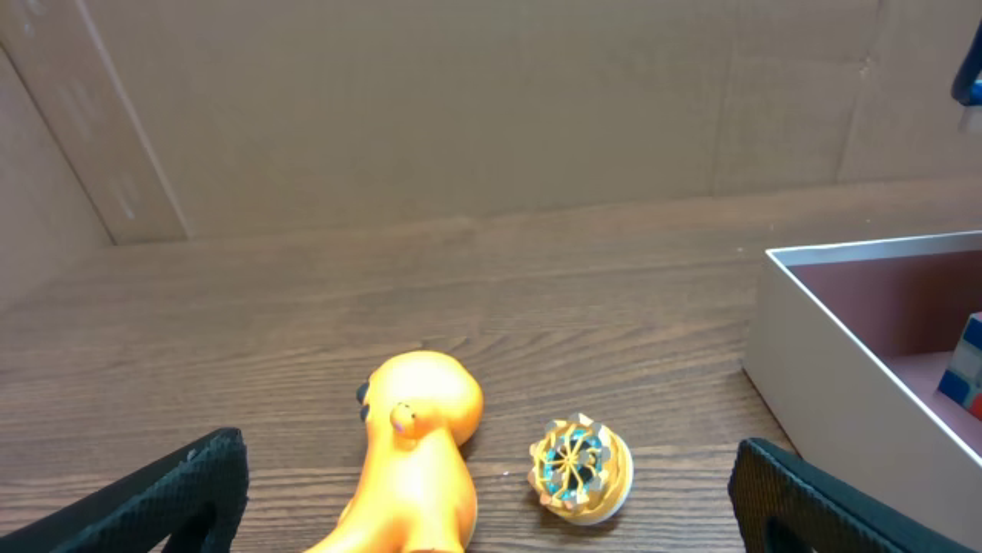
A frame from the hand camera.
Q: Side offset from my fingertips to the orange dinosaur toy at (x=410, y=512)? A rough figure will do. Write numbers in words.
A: Left by thirty-three millimetres.
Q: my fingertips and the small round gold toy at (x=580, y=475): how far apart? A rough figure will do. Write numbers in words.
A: One hundred seventy millimetres.
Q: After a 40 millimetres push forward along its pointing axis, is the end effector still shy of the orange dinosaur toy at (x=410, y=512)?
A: Yes.
